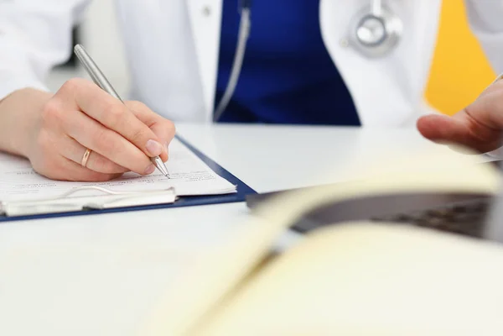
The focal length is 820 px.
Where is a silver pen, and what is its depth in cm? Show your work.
Location: (107, 88)
Endpoints: (77, 44), (168, 177)
Apparent size = √((168 − 77)² + (177 − 44)²) = 161 px
True size ≈ 11.6 cm
Depth = focal length × true size / apparent size = 820 × 11.6 / 161 = 59.1 cm
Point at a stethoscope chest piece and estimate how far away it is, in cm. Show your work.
Location: (375, 32)
Endpoints: (348, 41), (402, 24)
Apparent size = √((402 − 348)² + (41 − 24)²) = 57 px
True size ≈ 5.9 cm
Depth = focal length × true size / apparent size = 820 × 5.9 / 57 = 84.9 cm
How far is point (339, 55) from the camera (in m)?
0.859
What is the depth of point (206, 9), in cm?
86.7
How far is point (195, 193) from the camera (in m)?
0.528
